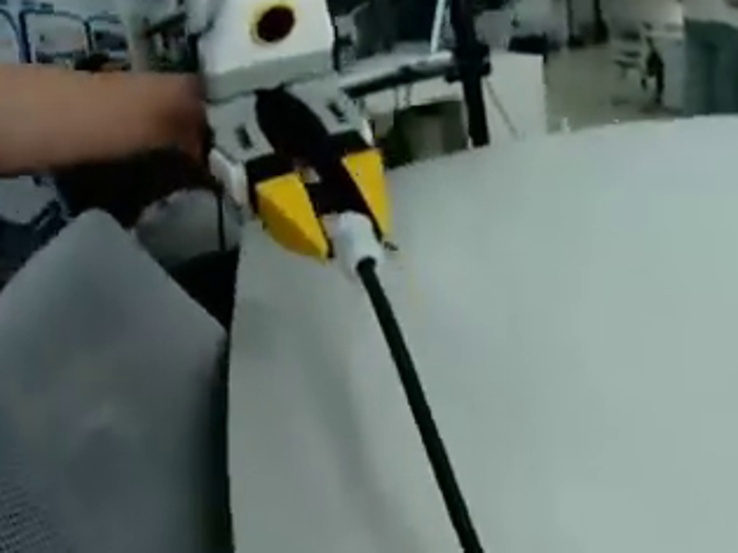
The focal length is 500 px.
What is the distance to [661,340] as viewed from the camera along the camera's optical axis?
275 millimetres

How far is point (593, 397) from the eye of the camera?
0.253m

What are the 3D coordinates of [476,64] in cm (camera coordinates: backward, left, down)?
(-81.4, -16.2, -38.1)

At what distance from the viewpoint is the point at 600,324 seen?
0.308 meters

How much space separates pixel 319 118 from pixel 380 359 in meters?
0.167

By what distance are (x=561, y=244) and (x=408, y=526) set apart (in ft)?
0.960

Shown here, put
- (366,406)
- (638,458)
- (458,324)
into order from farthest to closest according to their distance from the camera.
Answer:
(458,324), (366,406), (638,458)

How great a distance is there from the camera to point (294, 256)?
558 millimetres

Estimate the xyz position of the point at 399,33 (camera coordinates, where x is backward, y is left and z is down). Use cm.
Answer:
(-88.5, -2.5, -47.0)

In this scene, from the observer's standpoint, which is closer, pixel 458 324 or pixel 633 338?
pixel 633 338

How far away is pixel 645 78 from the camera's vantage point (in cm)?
423.3

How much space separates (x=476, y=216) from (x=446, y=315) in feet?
0.604

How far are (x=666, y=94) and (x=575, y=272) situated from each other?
4677 millimetres

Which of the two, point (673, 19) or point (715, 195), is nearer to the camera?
point (715, 195)

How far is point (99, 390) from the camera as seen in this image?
0.936ft

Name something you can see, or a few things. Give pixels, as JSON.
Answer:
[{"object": "cable", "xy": [460, 528]}]

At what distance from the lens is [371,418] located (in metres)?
0.295

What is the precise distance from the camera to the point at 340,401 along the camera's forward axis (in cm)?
31.6
